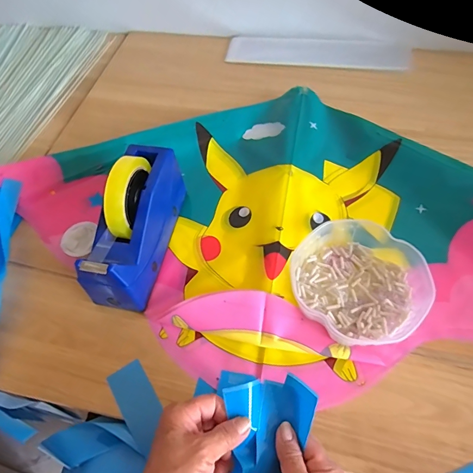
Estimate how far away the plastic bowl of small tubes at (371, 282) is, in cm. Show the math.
Edges: (290, 282), (434, 283)
Actual size ~ 17.6 cm
Apparent size = sqrt((434 - 290)**2 + (283 - 282)**2) = 144 px
Focal length ~ 360 px
Distance = focal length * actual size / apparent size = 360 * 17.6 / 144 = 44.0 cm
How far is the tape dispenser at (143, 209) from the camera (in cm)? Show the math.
Edges: (161, 148), (103, 305)
Actual size ~ 21.2 cm
Apparent size = sqrt((161 - 103)**2 + (305 - 148)**2) = 167 px
Distance = focal length * actual size / apparent size = 360 * 21.2 / 167 = 45.7 cm
